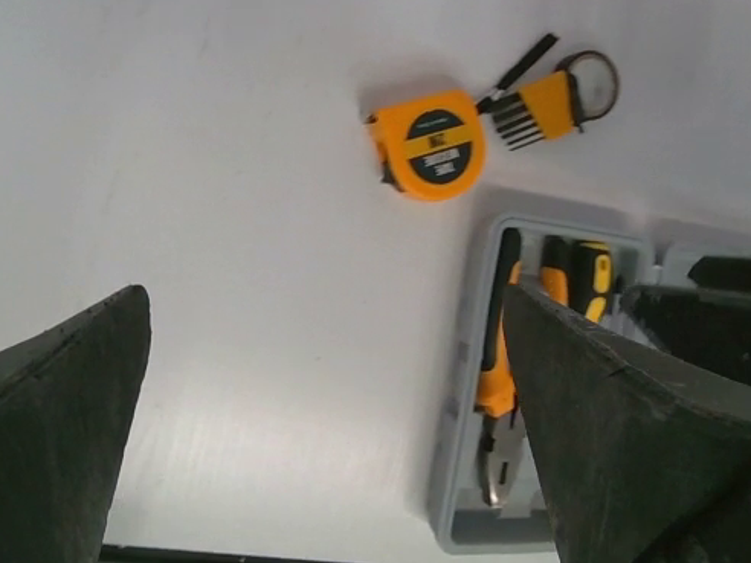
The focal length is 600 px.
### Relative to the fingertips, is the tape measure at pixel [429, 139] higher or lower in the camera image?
higher

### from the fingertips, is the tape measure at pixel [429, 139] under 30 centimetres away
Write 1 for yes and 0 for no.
1

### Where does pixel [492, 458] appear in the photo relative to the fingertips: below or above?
below

